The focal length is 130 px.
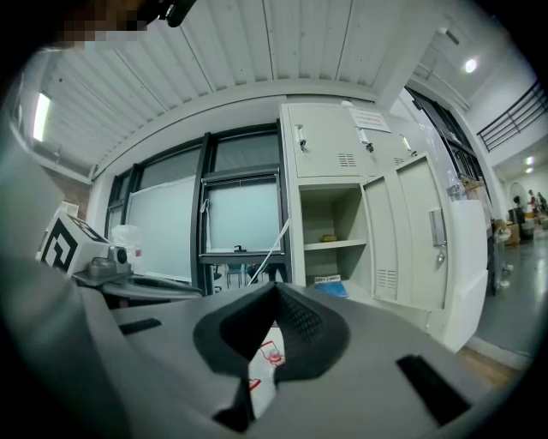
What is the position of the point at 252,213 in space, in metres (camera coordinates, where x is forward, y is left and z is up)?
(1.257, 0.244, 0.051)

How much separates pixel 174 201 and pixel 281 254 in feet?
4.804

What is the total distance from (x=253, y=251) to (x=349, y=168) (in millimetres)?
1024

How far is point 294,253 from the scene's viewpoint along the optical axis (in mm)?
412

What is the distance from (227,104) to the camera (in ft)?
3.741

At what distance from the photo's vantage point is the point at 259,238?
1.212m

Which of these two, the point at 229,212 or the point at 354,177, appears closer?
the point at 354,177

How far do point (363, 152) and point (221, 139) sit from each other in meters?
1.784

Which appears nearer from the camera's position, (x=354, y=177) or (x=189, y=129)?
(x=354, y=177)

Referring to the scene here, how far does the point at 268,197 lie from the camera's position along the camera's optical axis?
1263mm

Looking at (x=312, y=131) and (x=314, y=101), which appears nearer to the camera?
(x=312, y=131)

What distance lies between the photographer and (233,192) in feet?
4.319

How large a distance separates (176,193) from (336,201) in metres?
1.788

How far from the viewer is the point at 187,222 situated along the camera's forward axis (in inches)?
51.76

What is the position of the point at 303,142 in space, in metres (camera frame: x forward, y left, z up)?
(0.451, -0.102, 0.293)

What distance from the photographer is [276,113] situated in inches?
51.06

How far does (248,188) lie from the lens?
130.3cm

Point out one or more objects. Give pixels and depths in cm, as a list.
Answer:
- packet (330, 287): 50.3 cm
